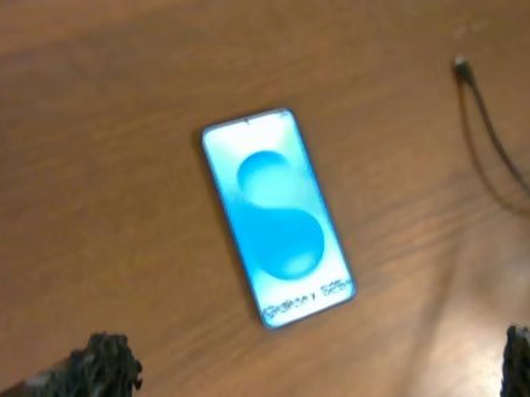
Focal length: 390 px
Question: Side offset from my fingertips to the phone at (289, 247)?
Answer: It comes to 0.024 meters left.

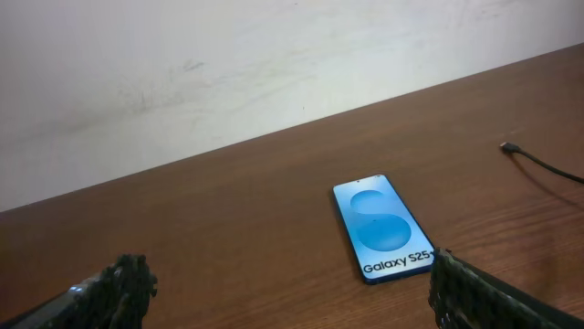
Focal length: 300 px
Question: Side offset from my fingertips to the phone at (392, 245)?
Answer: It comes to 0.103 meters right.

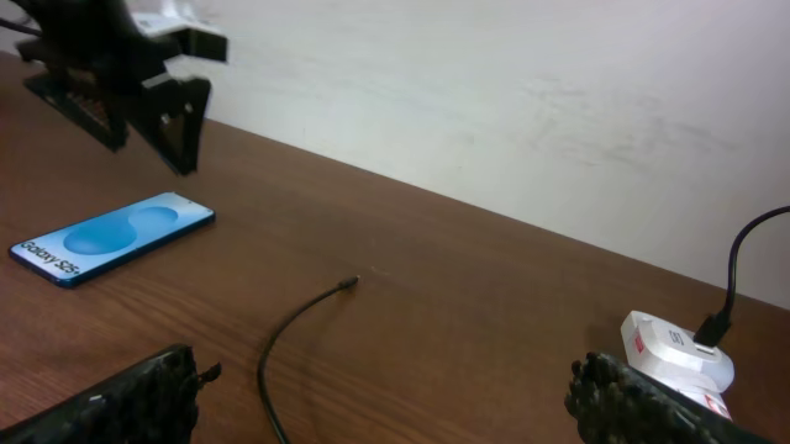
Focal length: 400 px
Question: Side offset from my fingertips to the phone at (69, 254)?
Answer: It comes to 0.277 meters left.

